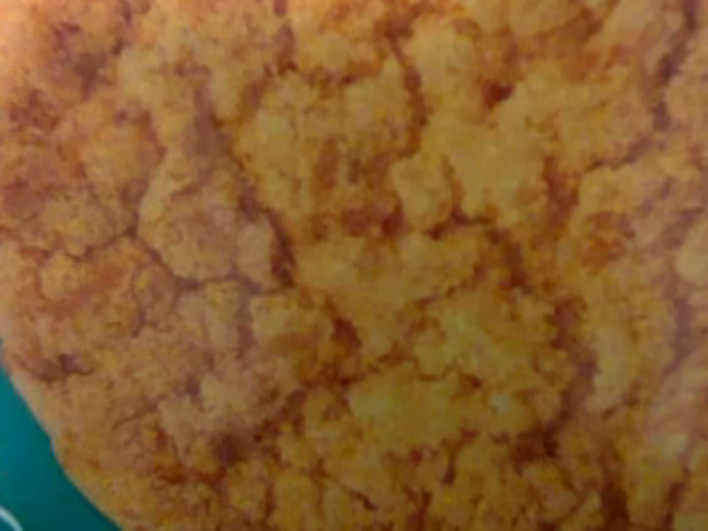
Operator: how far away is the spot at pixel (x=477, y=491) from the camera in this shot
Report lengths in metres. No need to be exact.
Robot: approximately 0.06 m
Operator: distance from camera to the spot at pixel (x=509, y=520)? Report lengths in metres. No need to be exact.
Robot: approximately 0.06 m
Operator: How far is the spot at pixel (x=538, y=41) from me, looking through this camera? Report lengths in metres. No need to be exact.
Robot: approximately 0.06 m
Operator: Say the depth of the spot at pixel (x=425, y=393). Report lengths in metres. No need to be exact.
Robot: approximately 0.06 m
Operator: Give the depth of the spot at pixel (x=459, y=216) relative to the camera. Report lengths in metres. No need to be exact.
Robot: approximately 0.06 m
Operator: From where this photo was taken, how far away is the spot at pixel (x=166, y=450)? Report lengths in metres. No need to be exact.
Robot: approximately 0.07 m
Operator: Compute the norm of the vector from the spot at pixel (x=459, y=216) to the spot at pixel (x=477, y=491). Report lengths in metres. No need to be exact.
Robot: approximately 0.02 m
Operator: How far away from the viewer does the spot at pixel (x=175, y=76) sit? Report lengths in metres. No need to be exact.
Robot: approximately 0.06 m
